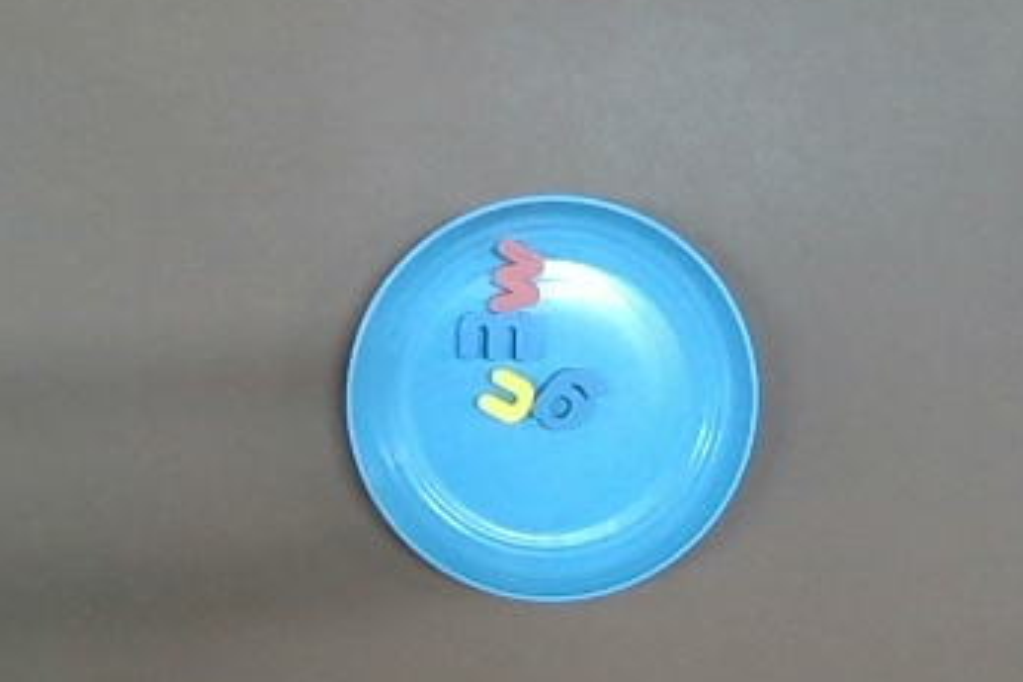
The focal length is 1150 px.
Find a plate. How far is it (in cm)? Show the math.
Location: (550, 363)
Endpoints: (348, 398), (757, 398)
Apparent size = 757 - 348 = 409 px
True size ≈ 19.7 cm
Distance from the camera = focal length · true size / apparent size = 1150 · 19.7 / 409 = 55.4 cm
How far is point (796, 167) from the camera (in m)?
0.559
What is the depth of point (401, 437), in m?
0.563
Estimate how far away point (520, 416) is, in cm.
56.9
